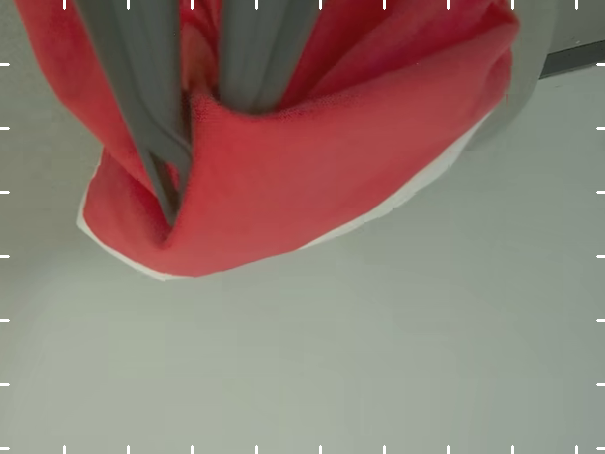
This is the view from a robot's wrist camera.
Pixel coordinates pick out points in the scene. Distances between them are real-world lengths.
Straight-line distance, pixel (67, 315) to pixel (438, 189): 60.8 cm.
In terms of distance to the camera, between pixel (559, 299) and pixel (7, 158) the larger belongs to pixel (559, 299).
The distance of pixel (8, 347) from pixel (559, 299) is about 77.8 cm.
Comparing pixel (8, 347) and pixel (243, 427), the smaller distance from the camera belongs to pixel (243, 427).
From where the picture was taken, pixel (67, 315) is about 66.2 cm away.
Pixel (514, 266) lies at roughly 61.9 cm from the camera.
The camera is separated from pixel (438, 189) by 69.4 cm.
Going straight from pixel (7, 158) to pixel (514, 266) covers 59.8 cm.
